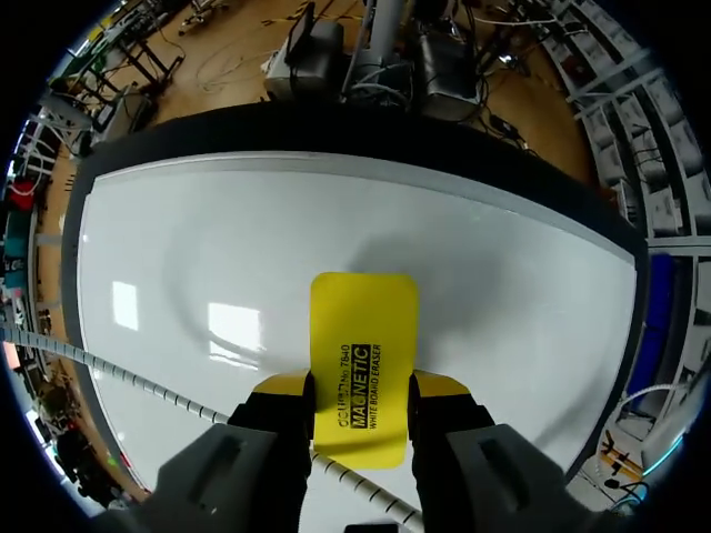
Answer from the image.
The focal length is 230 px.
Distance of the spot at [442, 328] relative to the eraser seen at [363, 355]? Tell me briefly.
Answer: roughly 9.2 centimeters
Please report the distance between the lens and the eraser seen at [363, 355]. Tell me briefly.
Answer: Maybe 9.3 centimeters.
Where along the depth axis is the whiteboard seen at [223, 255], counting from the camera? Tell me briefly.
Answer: 15.0 centimeters or so.
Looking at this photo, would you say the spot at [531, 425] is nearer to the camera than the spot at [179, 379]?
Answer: Nope.
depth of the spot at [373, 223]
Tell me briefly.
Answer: The camera is 15.7 centimeters from the spot at [373, 223].
